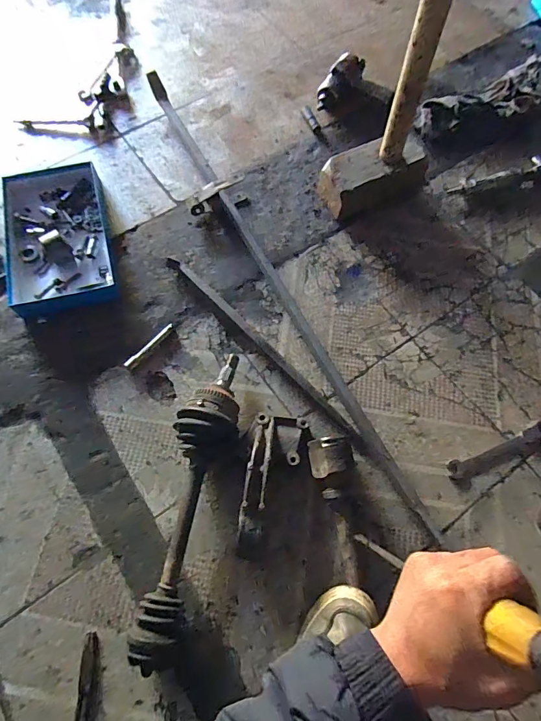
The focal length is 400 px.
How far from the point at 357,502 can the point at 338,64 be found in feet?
3.61

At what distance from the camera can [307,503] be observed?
0.68m

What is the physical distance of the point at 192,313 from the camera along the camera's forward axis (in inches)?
33.06

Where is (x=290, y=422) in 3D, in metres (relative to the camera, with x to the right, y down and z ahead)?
(0.035, 0.110, 0.712)

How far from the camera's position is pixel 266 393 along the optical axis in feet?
2.52

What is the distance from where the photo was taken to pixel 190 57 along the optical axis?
1.16 metres

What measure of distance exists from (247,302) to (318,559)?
1.653 ft

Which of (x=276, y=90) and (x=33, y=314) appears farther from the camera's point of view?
(x=276, y=90)

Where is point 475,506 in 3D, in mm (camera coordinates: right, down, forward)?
(360, 257, 704)

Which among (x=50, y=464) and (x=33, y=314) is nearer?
(x=50, y=464)

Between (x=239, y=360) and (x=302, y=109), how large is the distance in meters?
0.74

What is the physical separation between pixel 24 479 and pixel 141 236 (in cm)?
54.2

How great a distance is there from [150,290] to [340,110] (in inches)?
27.51

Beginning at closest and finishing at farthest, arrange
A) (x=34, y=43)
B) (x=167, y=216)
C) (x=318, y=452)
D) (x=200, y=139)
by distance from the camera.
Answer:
(x=318, y=452) → (x=167, y=216) → (x=200, y=139) → (x=34, y=43)

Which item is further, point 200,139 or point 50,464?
point 200,139

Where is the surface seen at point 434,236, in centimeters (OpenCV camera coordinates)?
(38.9, -29.4, 94.5)

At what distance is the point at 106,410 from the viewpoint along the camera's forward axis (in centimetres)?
75.3

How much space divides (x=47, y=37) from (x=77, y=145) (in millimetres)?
460

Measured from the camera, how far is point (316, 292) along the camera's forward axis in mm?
872

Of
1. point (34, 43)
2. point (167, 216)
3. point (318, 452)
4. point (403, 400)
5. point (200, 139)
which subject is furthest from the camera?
point (34, 43)

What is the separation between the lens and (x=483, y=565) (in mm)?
285

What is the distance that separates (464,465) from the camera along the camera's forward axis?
2.395 ft

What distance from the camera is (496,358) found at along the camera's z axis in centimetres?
82.2
